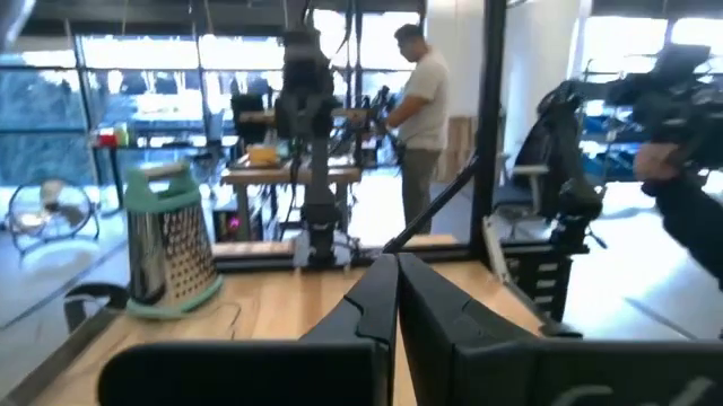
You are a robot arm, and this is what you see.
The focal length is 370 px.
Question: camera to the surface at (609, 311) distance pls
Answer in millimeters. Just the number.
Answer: 2137

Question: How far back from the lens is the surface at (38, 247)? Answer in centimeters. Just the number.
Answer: 311.2

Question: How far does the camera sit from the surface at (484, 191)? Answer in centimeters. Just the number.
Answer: 79.2

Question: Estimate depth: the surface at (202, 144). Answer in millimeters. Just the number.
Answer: 4030

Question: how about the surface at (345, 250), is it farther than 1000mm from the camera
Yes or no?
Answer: No

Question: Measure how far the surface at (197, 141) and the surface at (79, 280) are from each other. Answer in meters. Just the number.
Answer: 1.963

